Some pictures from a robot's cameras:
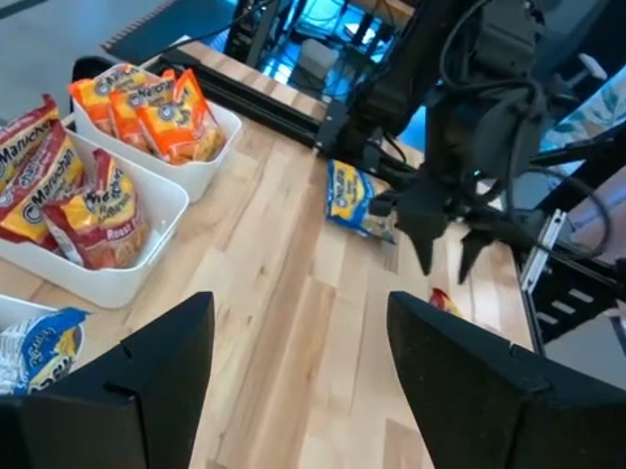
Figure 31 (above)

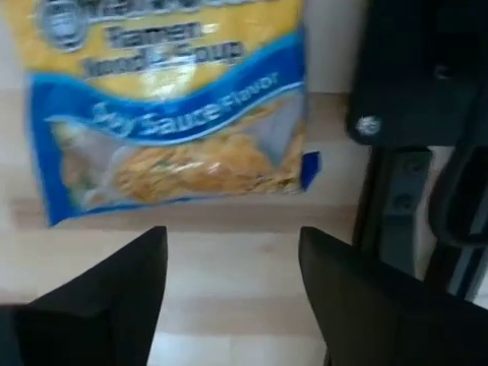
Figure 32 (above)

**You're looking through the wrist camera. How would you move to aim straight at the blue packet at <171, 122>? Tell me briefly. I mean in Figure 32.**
Jog 2.4 centimeters to the left and 3.1 centimeters up.

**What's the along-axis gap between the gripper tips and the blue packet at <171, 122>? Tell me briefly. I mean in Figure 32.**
I'd say 4.4 centimeters.

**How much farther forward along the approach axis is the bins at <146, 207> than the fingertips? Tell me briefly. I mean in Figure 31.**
Approx. 38.3 centimeters.

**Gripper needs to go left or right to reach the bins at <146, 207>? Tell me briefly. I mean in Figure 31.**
It's left for the bins at <146, 207>.

